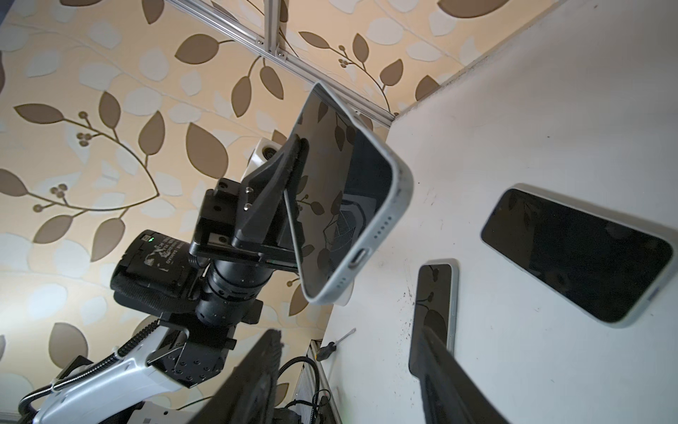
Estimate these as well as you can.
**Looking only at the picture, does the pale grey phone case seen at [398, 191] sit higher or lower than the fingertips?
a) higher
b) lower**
a) higher

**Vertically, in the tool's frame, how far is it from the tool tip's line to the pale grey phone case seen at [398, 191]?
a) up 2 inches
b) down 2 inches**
a) up 2 inches

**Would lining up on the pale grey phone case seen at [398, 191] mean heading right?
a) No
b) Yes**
b) Yes

